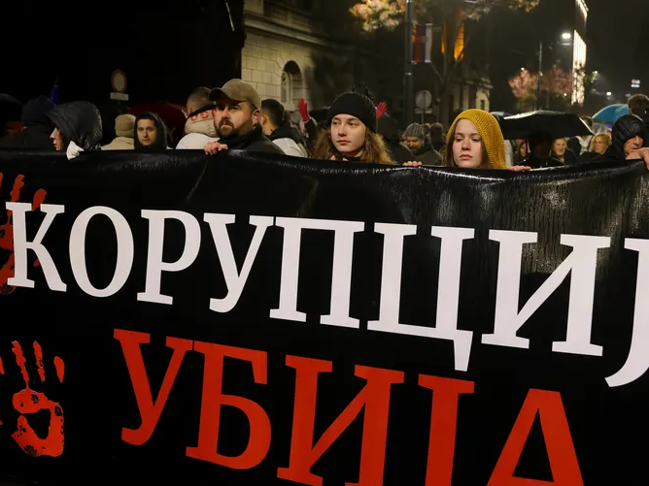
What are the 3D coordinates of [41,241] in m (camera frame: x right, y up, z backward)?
(-1.27, 0.01, -3.60)

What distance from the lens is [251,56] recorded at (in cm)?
2515

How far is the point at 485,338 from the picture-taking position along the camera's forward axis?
2.63 meters

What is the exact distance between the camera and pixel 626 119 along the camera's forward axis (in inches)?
248

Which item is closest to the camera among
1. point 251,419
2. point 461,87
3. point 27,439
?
point 251,419

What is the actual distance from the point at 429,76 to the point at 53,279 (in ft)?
139

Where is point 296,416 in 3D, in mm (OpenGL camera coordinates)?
(-103, -662, -2947)

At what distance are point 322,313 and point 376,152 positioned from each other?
4.93 feet

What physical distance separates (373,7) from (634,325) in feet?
94.7

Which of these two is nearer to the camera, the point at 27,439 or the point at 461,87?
the point at 27,439

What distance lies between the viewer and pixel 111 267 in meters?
3.41

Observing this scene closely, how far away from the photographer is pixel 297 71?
29.0 metres

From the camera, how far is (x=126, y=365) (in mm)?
3337

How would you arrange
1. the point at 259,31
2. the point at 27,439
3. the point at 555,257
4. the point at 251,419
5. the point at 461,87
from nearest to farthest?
1. the point at 555,257
2. the point at 251,419
3. the point at 27,439
4. the point at 259,31
5. the point at 461,87

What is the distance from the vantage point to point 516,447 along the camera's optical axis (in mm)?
2562

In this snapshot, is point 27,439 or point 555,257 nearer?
point 555,257

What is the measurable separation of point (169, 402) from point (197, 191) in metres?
0.87

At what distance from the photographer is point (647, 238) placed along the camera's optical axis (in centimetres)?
245

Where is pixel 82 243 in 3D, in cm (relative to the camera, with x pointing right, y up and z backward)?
(-106, -1, -350)

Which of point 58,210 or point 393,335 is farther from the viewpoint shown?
point 58,210

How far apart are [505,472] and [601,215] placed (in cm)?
93

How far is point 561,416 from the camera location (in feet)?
8.24

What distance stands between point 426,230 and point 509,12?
50.5 metres
